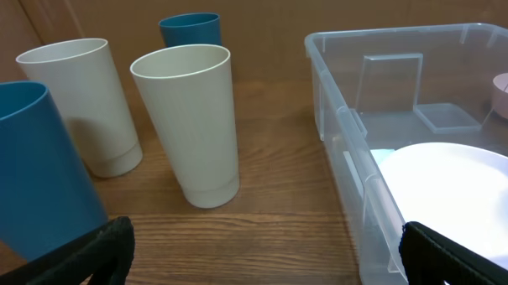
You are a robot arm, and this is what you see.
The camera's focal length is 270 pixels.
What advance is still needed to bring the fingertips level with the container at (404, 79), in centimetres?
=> About 35.5 centimetres.
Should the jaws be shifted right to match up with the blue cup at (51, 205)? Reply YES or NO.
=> NO.
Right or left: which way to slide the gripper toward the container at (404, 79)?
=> Right.
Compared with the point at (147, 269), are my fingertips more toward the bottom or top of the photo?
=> Top.
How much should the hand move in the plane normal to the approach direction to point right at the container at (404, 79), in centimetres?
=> Right by 21.3 centimetres, down by 3.8 centimetres.
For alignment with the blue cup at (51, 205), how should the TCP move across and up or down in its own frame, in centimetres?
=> Left by 17.6 centimetres, down by 7.5 centimetres.
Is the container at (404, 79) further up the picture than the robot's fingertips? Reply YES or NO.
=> YES.
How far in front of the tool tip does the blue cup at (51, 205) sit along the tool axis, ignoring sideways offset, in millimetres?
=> About 99 millimetres.
